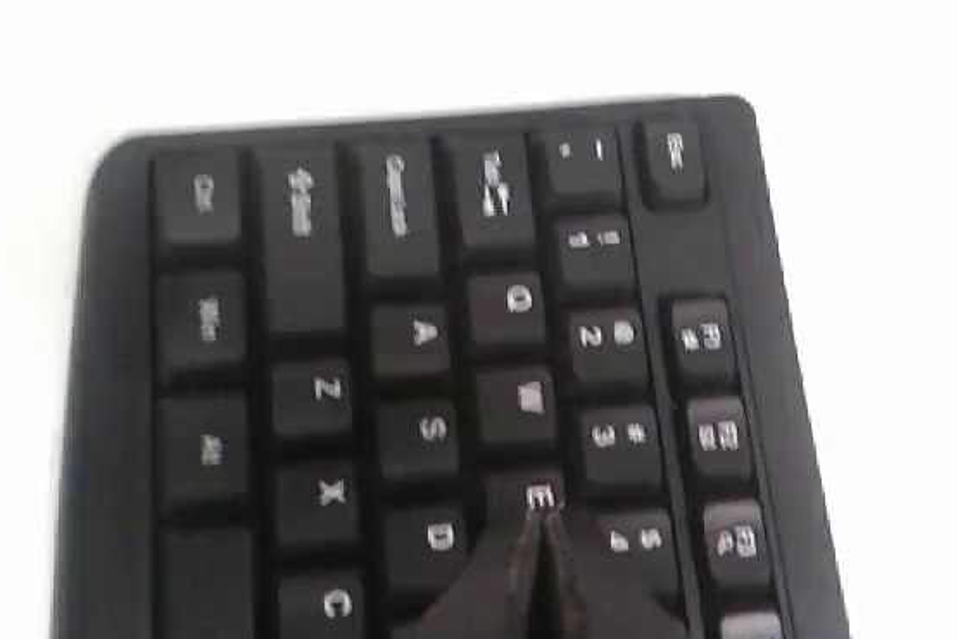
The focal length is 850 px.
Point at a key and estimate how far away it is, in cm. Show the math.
Location: (199, 306)
Opposite edges: (197, 274), (202, 374)
Size in pixels = √((202 − 197)² + (374 − 274)²) = 100 px
Real size ≈ 1.9 cm
Depth = focal length × real size ÷ size in pixels = 850 × 1.9 ÷ 100 = 16.1 cm
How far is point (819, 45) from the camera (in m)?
0.202
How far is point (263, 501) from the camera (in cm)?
15.3
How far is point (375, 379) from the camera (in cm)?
15.8
